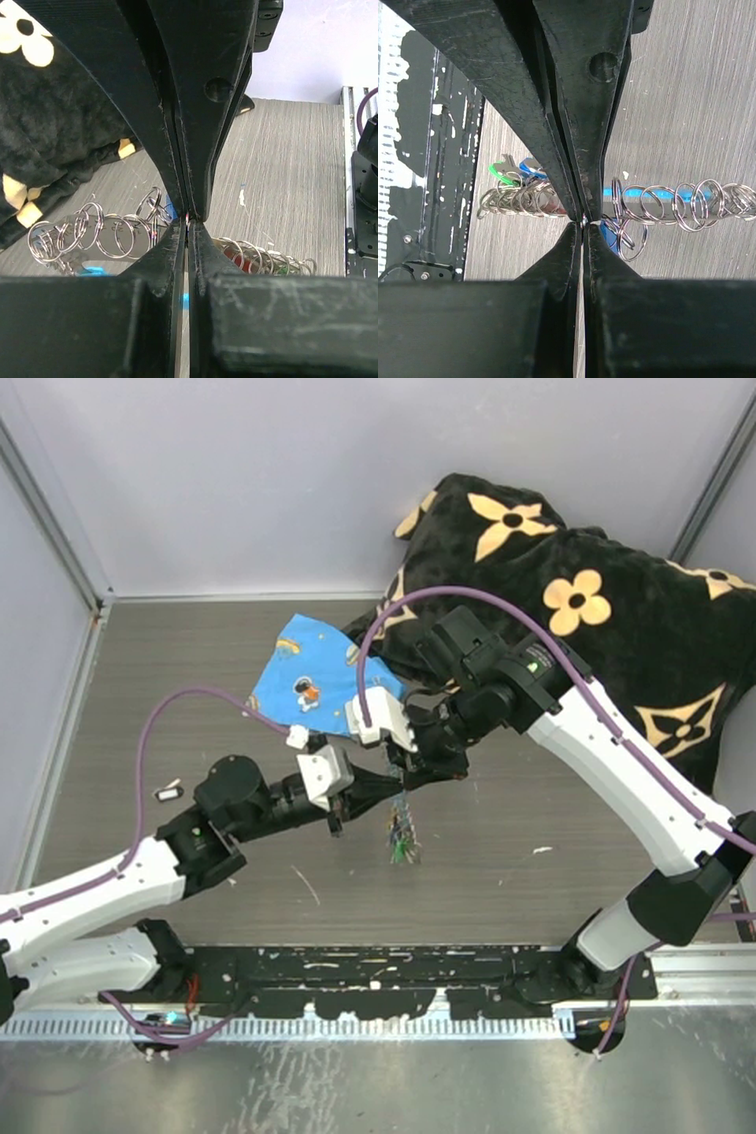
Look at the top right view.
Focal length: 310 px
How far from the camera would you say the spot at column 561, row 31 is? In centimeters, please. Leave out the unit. 7.1
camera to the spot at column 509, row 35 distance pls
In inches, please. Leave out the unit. 2.8
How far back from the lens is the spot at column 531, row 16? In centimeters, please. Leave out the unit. 8.2
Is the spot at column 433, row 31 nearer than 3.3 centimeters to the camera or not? no
